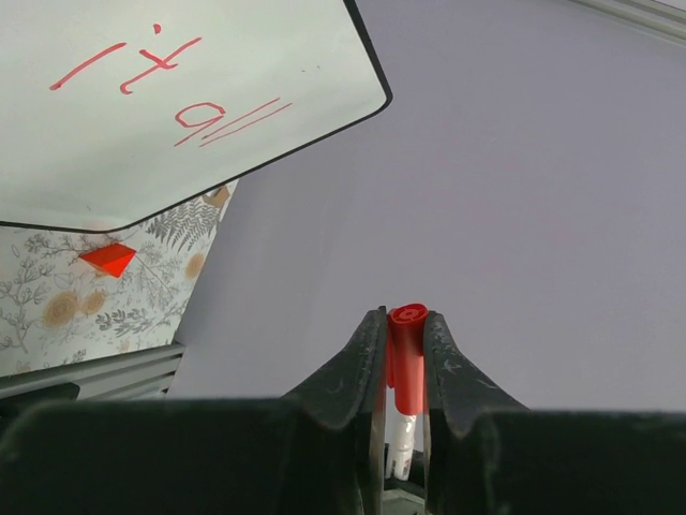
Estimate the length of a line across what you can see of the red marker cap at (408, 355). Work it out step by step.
True size: about 3.1 cm
Opposite edges: (408, 305), (408, 414)
Size in pixels = 414 - 305 = 109 px
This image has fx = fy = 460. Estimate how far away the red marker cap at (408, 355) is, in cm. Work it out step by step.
Depth = focal length * true size / size in pixels = 460 * 3.1 / 109 = 13.1 cm
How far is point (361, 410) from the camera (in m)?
0.074
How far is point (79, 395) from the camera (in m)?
0.521
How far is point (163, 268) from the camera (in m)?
0.589
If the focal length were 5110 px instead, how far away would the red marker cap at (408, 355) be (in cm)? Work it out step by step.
Depth = focal length * true size / size in pixels = 5110 * 3.1 / 109 = 145.3 cm
